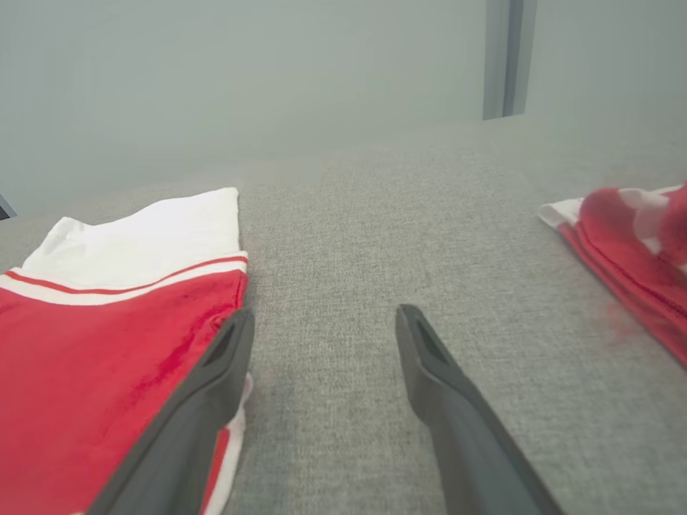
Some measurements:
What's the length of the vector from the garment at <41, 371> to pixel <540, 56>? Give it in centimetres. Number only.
62.2
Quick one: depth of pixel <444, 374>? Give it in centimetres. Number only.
8.0
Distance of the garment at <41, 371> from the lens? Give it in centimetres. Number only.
13.5
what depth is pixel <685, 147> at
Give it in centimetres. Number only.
19.2
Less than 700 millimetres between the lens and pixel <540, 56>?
yep
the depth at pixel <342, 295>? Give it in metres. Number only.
0.143
